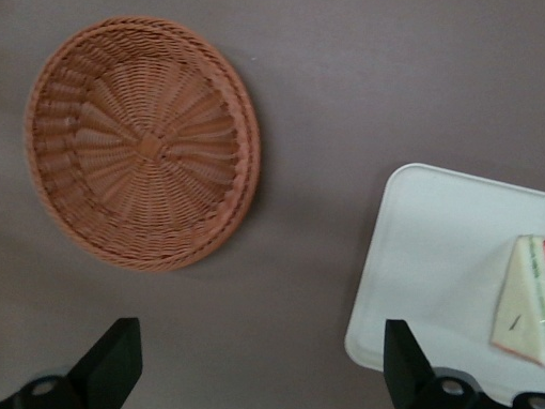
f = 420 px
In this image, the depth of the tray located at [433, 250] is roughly 0.489 m.
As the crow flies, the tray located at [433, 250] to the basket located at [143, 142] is 0.379 m.
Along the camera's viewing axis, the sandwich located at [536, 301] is 0.443 m out.
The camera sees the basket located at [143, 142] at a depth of 0.525 m.
